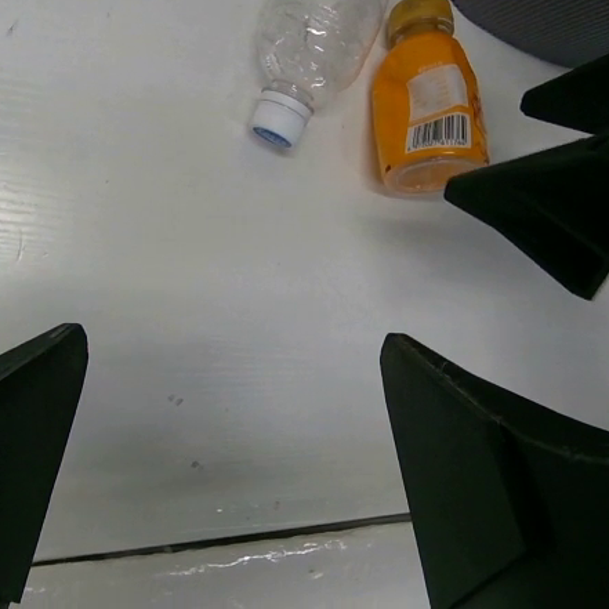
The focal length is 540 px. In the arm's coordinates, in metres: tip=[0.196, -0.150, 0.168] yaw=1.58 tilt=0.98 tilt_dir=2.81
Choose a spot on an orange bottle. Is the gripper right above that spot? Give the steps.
Orange bottle: at (426, 94)
Going straight down, the gripper lands at: (114, 317)
Error right in the image ~ 0.165 m
Error up in the image ~ 0.127 m
Image right, in the arm's axes = (cos(yaw), sin(yaw)) = (cos(1.58), sin(1.58)) = (-0.009, 1.000)
Image up, in the arm's axes = (-sin(yaw), cos(yaw)) = (-1.000, -0.009)
Move = error right * image right + error up * image up = 0.165 * (-0.009, 1.000) + 0.127 * (-1.000, -0.009) = (-0.128, 0.164) m
New position = tip + move = (0.196, -0.150) + (-0.128, 0.164) = (0.068, 0.014) m
Length of the move = sqrt((-0.128)**2 + 0.164**2) = 0.208 m
Lined up (within 0.02 m)? 0.208 >= 0.02, so no
